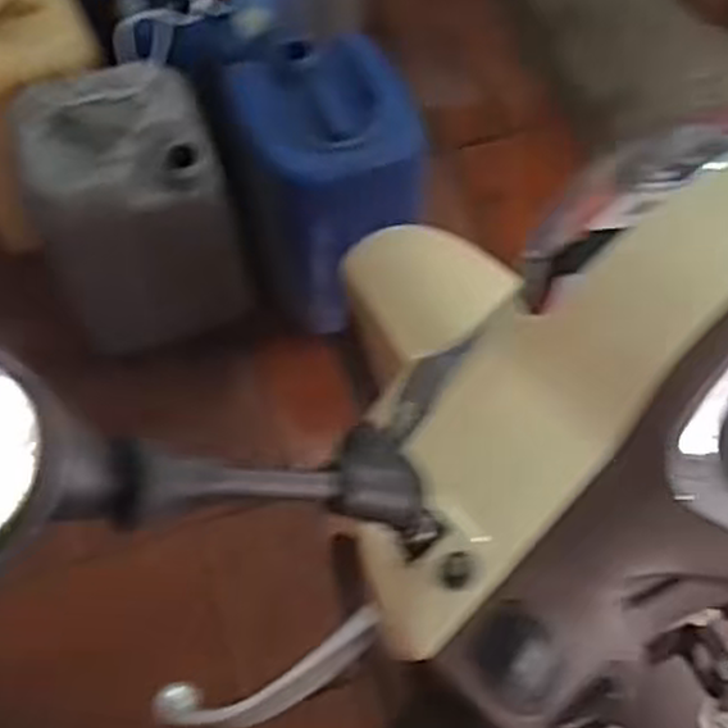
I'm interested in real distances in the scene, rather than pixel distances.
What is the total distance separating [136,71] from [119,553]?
2.231 feet

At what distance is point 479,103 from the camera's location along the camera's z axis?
6.159 ft

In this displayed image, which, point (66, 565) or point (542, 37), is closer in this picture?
point (66, 565)

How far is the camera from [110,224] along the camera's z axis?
137.7cm

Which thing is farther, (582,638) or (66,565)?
(66,565)

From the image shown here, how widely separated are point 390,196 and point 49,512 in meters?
1.235

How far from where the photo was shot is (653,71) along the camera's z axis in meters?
1.804

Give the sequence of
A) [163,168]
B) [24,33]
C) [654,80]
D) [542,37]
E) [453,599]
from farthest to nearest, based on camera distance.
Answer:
[542,37] > [654,80] > [24,33] > [163,168] > [453,599]

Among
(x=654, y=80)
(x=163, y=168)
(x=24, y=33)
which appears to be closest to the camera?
(x=163, y=168)

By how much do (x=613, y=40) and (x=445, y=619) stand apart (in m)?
1.768

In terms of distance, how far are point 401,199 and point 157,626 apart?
29.12 inches

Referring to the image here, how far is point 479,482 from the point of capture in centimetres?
36.5

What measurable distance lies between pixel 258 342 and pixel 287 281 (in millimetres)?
121

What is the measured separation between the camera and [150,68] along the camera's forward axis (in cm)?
145.2

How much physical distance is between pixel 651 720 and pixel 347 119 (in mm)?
889

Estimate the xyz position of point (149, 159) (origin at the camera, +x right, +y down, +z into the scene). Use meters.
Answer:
(-0.285, -0.274, 1.396)

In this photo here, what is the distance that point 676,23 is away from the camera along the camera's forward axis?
1842 mm

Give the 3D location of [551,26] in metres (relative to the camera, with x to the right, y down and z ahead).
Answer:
(0.379, -0.677, 1.987)

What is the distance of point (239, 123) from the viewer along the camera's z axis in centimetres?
142.8

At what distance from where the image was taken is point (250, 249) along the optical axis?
1.490 meters

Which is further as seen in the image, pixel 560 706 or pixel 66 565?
pixel 66 565

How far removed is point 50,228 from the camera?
1361 mm

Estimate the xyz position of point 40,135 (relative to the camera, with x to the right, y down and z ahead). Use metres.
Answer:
(-0.437, -0.311, 1.438)
